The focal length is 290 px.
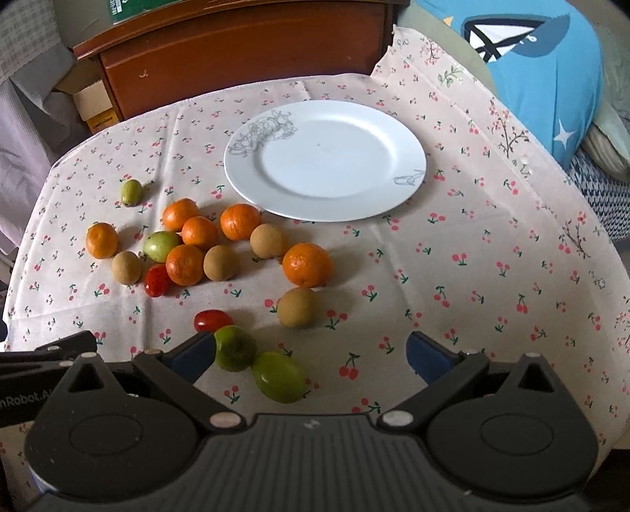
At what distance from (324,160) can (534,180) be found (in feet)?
0.708

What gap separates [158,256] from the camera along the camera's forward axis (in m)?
0.218

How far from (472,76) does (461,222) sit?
0.169m

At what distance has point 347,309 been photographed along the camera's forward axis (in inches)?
8.13

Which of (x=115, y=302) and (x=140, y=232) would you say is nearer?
(x=115, y=302)

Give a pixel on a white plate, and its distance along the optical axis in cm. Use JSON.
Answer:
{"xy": [324, 159], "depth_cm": 29.0}

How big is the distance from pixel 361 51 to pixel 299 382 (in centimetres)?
46.7

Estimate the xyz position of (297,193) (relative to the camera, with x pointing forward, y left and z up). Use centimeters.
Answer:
(26.1, 1.2, 6.4)

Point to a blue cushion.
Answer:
(540, 75)

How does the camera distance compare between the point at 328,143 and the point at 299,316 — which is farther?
the point at 328,143

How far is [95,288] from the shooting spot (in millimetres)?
219

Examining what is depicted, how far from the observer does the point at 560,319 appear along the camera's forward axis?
0.186 metres

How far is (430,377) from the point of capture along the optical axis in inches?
4.12

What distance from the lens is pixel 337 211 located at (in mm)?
240

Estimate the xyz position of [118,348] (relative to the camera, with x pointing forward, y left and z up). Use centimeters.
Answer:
(19.1, 15.3, -6.7)

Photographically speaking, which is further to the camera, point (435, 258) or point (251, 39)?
point (251, 39)

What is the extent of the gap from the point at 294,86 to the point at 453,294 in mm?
365

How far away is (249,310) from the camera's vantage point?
20.8 cm

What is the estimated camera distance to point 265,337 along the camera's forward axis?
19.8 cm
